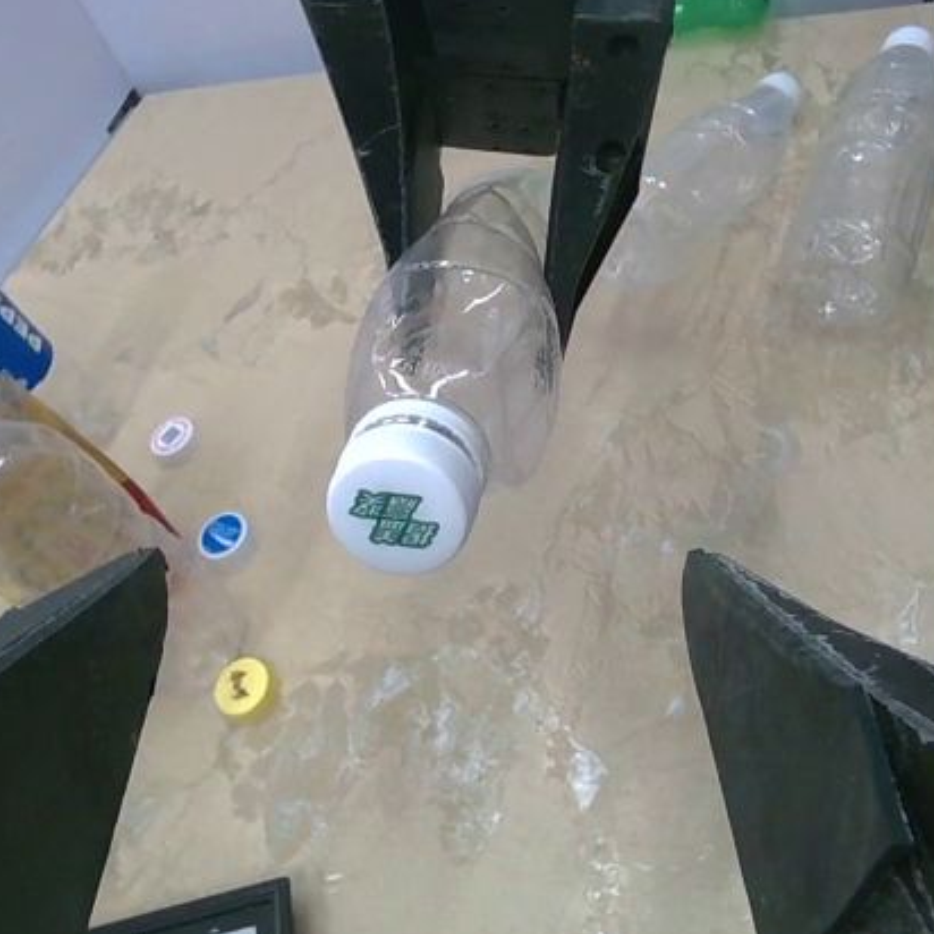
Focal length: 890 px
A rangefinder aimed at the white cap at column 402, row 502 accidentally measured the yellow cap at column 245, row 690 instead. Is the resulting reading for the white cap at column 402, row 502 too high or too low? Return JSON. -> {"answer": "too high"}
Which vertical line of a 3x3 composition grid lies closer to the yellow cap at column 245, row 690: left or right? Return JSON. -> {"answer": "left"}
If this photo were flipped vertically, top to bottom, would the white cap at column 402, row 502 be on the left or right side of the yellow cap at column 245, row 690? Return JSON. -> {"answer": "right"}
